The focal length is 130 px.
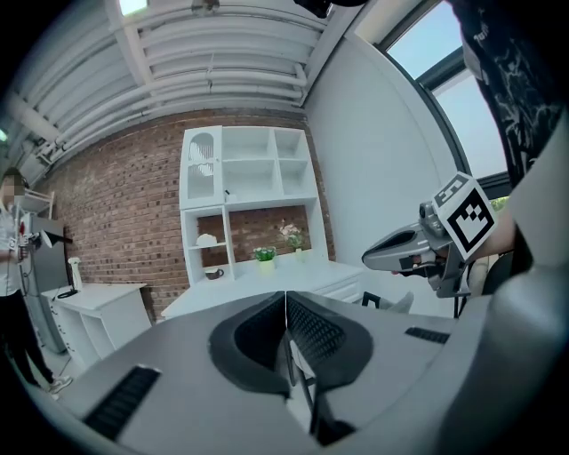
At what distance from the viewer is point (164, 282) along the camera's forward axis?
899 millimetres

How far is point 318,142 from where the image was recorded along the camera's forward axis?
1.395 metres

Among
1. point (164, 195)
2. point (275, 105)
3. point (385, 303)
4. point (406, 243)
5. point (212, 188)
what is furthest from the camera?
point (275, 105)

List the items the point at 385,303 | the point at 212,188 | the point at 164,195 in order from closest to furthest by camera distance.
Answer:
the point at 385,303 → the point at 212,188 → the point at 164,195

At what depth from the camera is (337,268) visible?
789mm

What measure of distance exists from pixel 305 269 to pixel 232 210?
27.95 inches

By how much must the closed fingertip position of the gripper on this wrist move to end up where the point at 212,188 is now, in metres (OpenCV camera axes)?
(-0.486, -0.309, 0.703)

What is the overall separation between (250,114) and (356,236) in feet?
5.757

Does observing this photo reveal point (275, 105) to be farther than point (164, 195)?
Yes

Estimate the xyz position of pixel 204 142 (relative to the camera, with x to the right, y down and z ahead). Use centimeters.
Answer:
(-58.9, -62.5, 80.9)

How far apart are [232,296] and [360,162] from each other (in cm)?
129.6

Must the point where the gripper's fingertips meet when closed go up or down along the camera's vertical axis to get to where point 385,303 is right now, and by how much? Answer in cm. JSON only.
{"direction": "down", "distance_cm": 31.4}

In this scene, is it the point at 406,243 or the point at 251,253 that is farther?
the point at 251,253

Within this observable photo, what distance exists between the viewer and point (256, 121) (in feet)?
4.175

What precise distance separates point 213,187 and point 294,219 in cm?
78.0

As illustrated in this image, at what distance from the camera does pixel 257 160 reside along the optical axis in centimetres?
92.8

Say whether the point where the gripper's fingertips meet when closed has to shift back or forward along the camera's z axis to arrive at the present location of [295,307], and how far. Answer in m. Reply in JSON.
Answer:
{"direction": "back", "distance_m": 0.023}

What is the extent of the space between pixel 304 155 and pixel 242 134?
56.0 centimetres

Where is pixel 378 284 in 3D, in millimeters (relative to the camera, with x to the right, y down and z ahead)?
(787, 487, 949)

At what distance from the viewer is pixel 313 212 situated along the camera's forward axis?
3.670 ft

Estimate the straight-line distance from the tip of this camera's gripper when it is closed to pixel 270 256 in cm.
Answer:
92.2

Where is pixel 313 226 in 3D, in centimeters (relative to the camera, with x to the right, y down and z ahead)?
(25.1, -0.9, 116.5)

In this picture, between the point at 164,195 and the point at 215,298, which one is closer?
the point at 215,298

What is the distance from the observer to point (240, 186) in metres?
1.093

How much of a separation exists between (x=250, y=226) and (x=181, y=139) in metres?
1.156

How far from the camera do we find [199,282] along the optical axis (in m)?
0.801

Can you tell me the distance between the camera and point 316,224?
1112 mm
